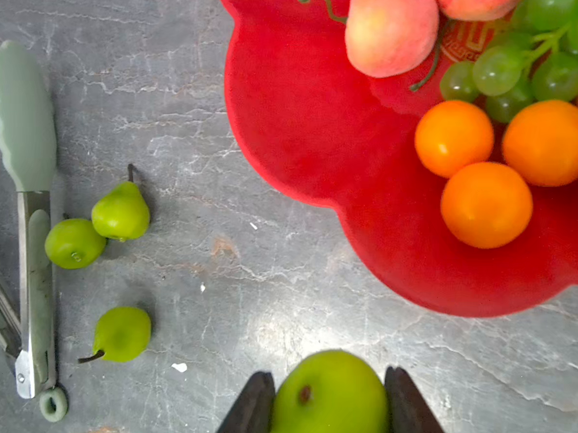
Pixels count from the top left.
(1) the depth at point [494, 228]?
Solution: 0.116 meters.
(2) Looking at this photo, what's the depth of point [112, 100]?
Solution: 0.240 meters.
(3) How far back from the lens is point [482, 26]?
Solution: 0.144 meters.
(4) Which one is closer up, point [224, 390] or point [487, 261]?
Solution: Point [487, 261].
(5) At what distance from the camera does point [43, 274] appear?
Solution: 0.257 meters.
